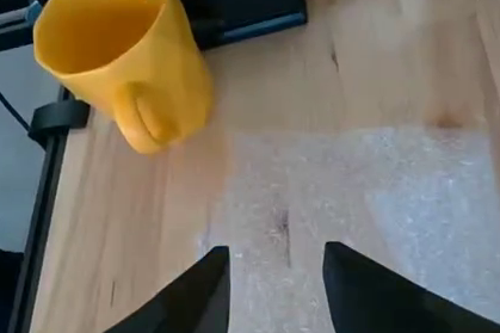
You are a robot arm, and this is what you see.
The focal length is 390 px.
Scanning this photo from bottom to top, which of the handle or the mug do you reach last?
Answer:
The mug
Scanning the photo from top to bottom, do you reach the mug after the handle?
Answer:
No
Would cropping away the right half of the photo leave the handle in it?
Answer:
Yes
